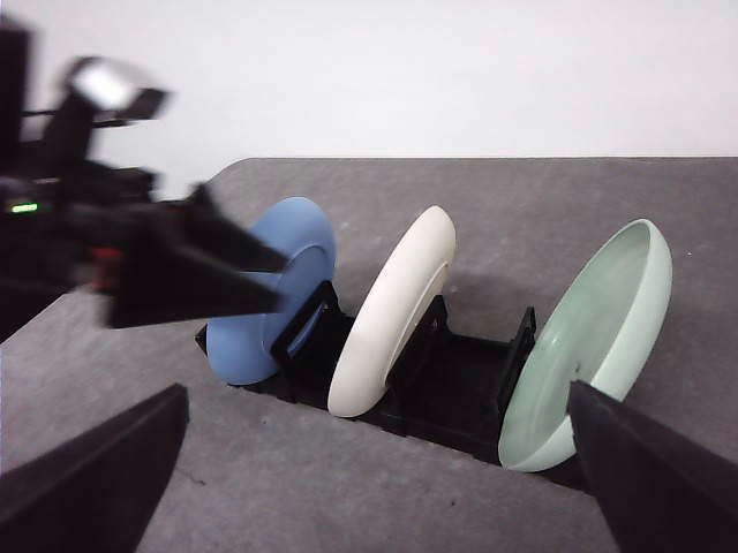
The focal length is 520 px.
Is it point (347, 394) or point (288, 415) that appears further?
point (288, 415)

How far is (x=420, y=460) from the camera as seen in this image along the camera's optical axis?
45.3cm

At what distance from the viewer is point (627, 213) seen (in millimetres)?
622

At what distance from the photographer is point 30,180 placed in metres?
0.273

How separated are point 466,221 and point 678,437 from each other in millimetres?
627

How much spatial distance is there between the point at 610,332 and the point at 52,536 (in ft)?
1.237

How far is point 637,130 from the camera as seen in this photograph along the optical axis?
687 mm

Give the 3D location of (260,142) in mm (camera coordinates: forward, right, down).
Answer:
(1061, -242, -270)

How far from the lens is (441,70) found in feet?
2.515

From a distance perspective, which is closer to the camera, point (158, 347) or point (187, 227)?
point (187, 227)

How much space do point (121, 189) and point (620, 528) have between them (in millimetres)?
294

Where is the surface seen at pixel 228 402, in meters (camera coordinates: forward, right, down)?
(0.575, -0.165, 0.141)

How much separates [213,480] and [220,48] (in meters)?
0.755

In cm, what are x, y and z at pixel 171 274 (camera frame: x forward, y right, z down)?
(27.7, -11.0, 0.0)

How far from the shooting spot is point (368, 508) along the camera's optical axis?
0.432 meters

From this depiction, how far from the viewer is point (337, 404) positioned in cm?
39.7

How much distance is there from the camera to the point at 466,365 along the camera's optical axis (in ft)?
1.677

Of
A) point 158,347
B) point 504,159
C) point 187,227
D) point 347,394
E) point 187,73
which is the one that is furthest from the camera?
point 187,73

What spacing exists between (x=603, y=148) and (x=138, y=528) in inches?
29.84

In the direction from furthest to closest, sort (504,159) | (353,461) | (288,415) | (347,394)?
(504,159) → (288,415) → (353,461) → (347,394)

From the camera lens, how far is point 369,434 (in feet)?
1.604

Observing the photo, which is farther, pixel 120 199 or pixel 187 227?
pixel 187 227

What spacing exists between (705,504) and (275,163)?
105.8 cm
